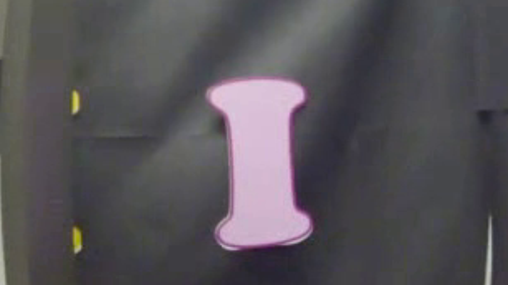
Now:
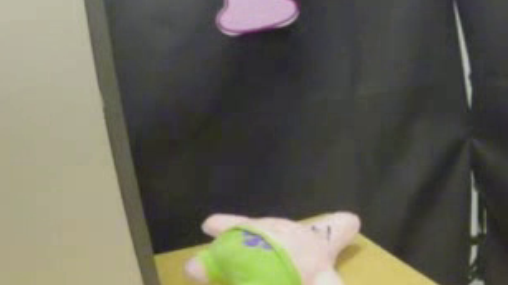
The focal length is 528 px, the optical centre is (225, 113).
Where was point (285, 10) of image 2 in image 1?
[297, 227]
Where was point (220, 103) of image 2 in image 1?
out of view
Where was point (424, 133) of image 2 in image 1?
out of view
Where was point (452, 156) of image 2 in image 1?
out of view
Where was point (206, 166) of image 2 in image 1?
out of view
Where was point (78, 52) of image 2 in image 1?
out of view
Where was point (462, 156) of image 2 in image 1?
out of view
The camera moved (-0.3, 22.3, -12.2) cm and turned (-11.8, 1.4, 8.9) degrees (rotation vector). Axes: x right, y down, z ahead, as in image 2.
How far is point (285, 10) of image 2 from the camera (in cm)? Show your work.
Same point in image 1: (297, 227)
Lens distortion: too large to triangulate
Depth by eye ≈ 95.9 cm
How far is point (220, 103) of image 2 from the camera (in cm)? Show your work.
Same point in image 1: out of view, so can't triangulate
Depth by eye ≈ 97.9 cm
